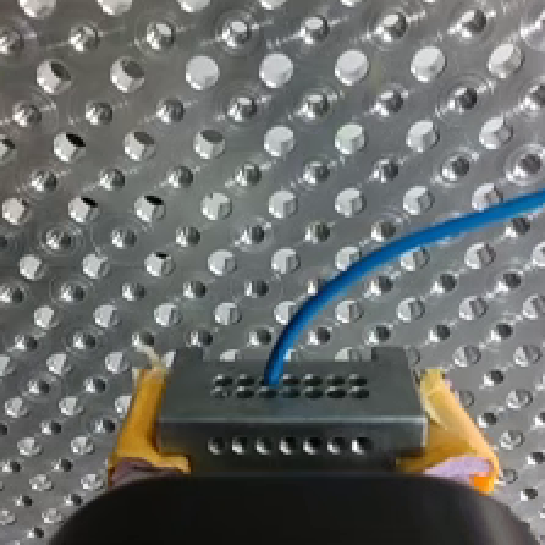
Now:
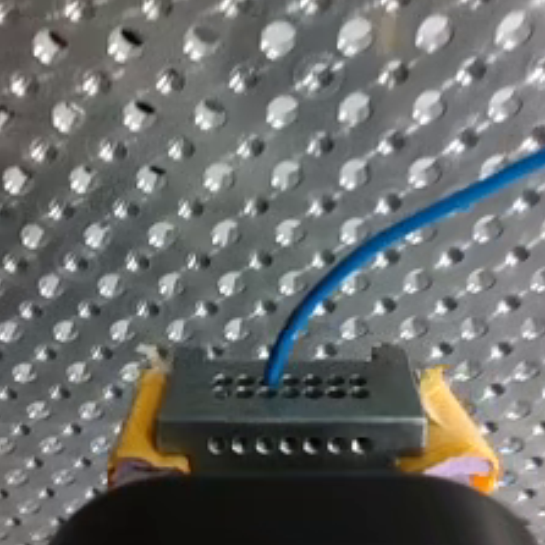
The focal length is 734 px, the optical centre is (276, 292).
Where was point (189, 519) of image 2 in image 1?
on the gripper
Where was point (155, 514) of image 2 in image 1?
on the gripper
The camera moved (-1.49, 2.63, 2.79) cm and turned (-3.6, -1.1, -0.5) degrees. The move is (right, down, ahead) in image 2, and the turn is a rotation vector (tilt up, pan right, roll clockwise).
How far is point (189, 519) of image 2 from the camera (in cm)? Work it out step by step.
Match in image 1: it moves with the camera, so can't triangulate
Depth ≈ 7.7 cm
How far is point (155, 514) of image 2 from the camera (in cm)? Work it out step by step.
Match in image 1: it moves with the camera, so can't triangulate
Depth ≈ 7.8 cm
